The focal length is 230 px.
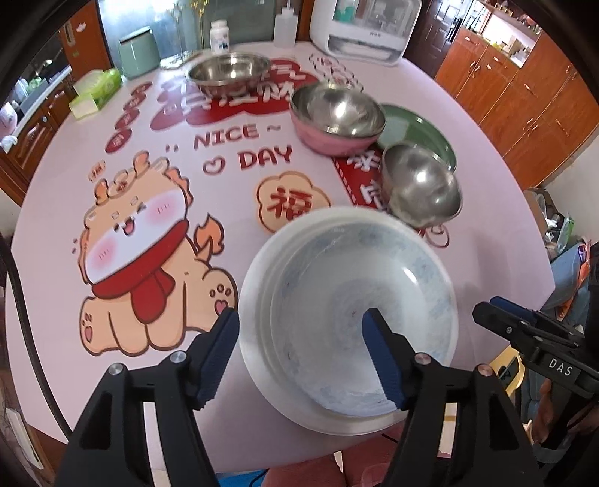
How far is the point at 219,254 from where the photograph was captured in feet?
0.732

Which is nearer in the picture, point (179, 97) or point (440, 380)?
point (440, 380)

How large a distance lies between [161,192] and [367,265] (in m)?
0.256

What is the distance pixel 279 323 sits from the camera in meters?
0.199

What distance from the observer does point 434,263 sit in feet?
0.745

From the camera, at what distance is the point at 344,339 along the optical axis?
207mm

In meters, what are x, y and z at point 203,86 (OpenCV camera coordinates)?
(-0.151, -0.269, 0.274)

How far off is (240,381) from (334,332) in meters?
0.100

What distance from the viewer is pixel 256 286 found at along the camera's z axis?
0.196 meters

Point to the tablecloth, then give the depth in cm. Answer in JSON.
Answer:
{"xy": [224, 232], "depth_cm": 23.2}

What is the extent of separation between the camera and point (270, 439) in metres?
0.164

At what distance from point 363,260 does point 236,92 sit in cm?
33.9

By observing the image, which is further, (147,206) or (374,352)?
(147,206)

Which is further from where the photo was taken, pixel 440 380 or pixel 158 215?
pixel 158 215

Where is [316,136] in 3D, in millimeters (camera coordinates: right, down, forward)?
(21, -131, 233)

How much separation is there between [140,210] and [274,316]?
0.205 metres

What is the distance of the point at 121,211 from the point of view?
0.226 meters

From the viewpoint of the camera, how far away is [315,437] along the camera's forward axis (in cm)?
16.8
